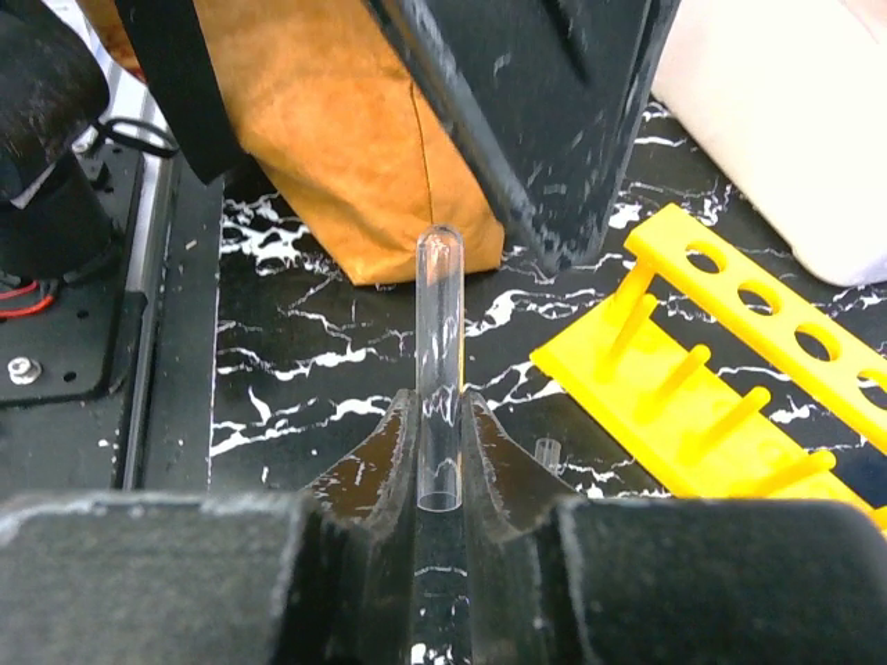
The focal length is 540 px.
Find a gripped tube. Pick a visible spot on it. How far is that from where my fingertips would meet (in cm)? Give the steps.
Where the fingertips would meet: at (442, 409), depth ≈ 14.9 cm
Gripped tube: at (438, 248), depth ≈ 14.1 cm
Ahead = object depth − fingertip depth = 14.1 − 14.9 = -0.8 cm
Right of the fingertips ≈ -0.1 cm
Down from the fingertips ≈ -4.3 cm
Total distance = √(ahead² + right² + down²) = √((-0.8)² + (-0.1)² + (-4.3)²) = 4.4 cm
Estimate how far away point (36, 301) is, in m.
0.300
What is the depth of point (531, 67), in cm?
9.1
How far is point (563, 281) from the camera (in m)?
0.372
